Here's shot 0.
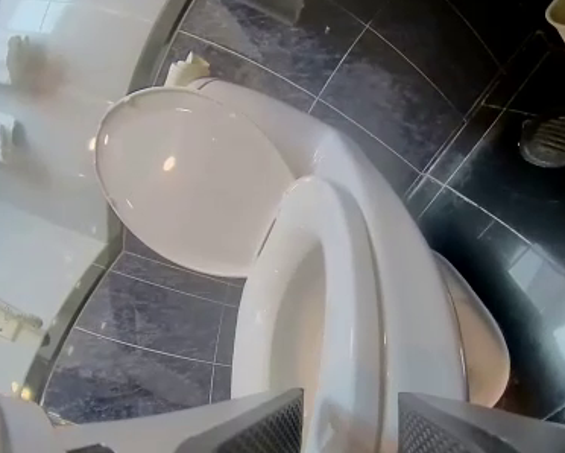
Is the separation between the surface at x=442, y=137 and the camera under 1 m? Yes
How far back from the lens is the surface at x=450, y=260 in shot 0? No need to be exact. 0.45 m
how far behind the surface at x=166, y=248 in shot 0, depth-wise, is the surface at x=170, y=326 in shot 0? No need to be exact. 0.11 m
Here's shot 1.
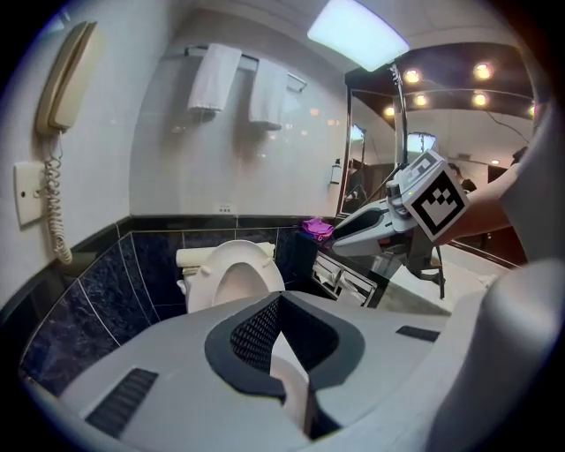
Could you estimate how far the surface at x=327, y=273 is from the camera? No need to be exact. 0.58 m
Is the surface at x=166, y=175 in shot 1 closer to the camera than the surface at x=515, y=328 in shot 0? No
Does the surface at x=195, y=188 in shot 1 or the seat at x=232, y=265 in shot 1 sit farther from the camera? The surface at x=195, y=188 in shot 1
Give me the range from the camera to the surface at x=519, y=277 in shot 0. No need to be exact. 0.28 m
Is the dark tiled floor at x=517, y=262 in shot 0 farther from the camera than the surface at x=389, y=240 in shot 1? Yes
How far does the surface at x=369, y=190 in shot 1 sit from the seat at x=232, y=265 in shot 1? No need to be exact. 1.17 m
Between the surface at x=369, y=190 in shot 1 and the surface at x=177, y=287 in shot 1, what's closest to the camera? The surface at x=177, y=287 in shot 1
